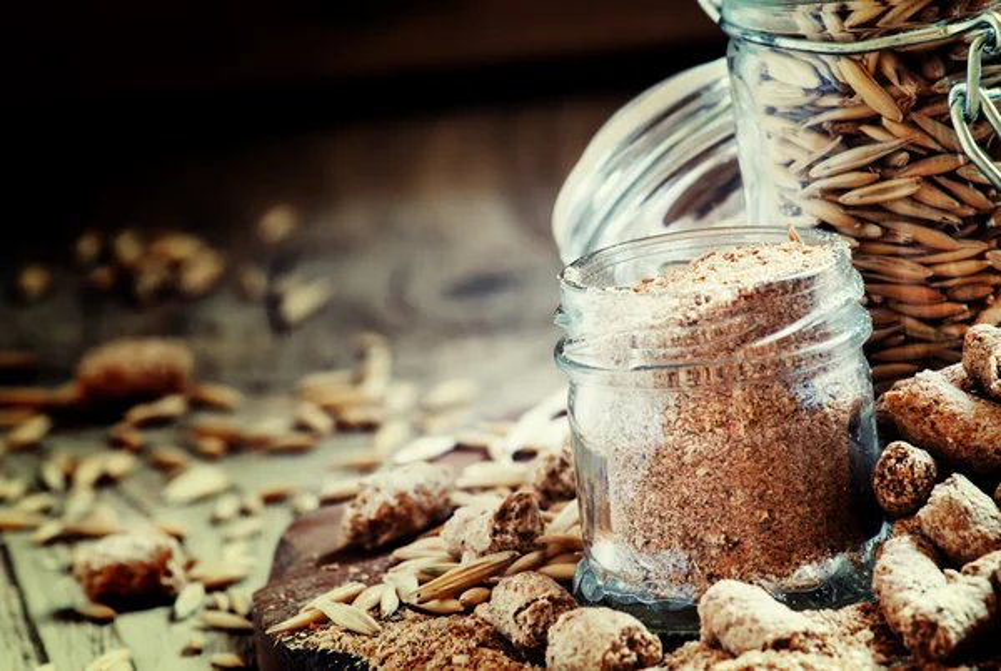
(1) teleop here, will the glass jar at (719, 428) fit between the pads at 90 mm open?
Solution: Yes
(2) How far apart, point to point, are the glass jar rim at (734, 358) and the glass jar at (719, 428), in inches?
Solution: approx 0.5 in
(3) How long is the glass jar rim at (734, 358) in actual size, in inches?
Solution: It comes to about 1.9 in.
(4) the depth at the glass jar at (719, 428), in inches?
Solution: Its depth is about 14.5 in.
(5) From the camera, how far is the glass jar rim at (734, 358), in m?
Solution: 0.367 m.
